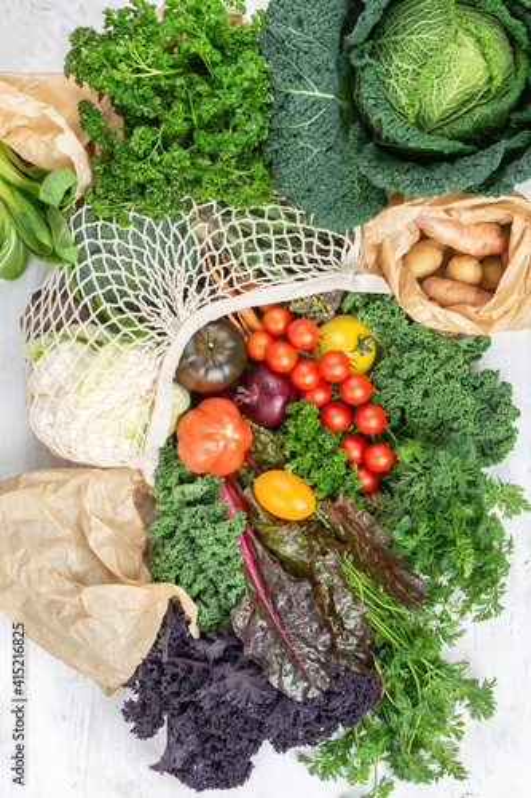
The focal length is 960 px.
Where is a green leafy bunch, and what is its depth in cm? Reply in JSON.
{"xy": [405, 703], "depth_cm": 87.4}
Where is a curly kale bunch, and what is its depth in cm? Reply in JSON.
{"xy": [196, 540], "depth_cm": 86.1}
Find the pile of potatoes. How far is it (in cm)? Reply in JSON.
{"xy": [458, 260], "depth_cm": 88.7}
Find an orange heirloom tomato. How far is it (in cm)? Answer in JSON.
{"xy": [212, 438], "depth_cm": 86.2}
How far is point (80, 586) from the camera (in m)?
0.860
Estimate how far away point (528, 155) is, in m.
0.773
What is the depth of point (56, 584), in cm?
85.8
